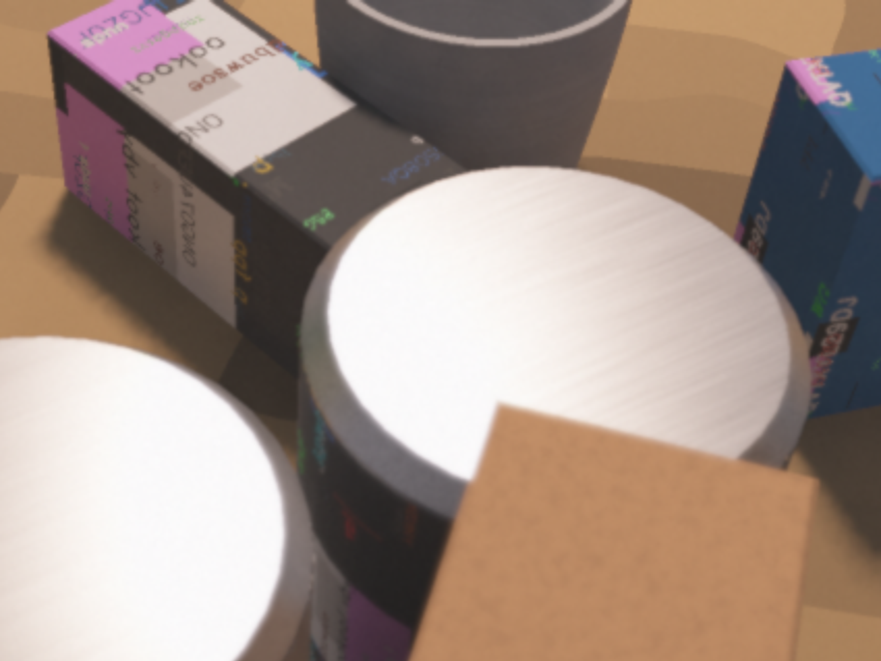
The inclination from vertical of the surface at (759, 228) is 0°.
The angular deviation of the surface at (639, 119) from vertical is 90°.
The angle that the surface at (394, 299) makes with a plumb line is 90°.
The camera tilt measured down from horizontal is 46°.
